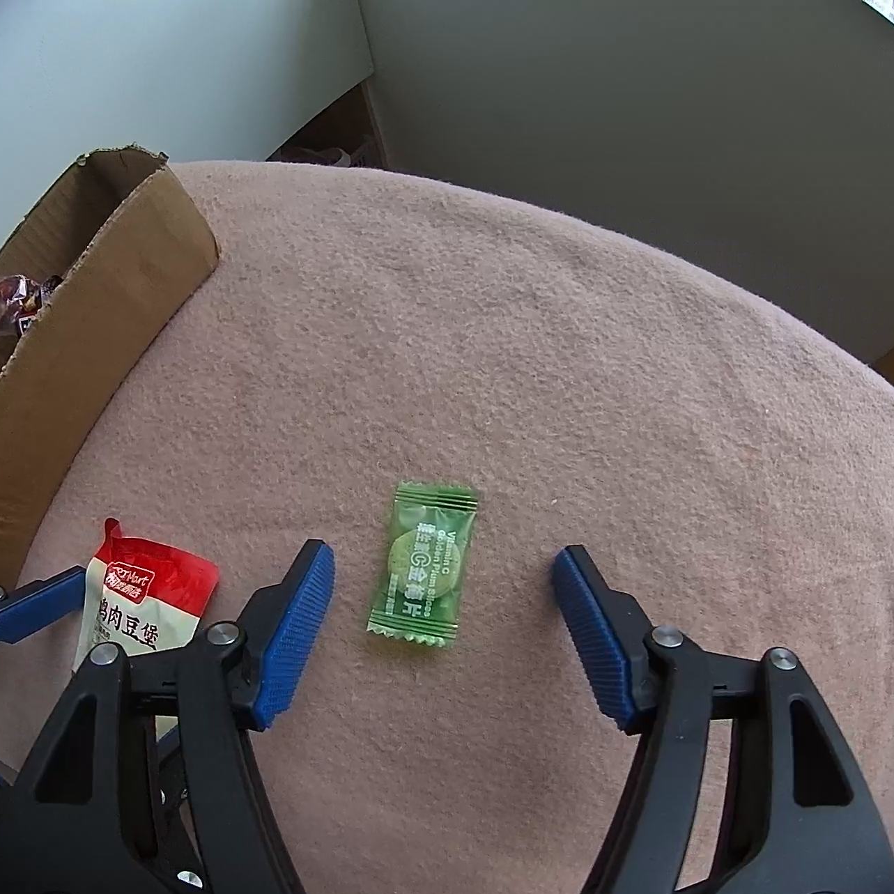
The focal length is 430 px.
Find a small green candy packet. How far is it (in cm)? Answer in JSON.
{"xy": [416, 602], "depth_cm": 11.0}
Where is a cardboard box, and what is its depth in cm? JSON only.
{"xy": [129, 243], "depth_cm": 12.1}
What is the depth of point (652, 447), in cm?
12.3
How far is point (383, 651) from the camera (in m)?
0.11
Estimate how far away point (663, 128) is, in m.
0.38
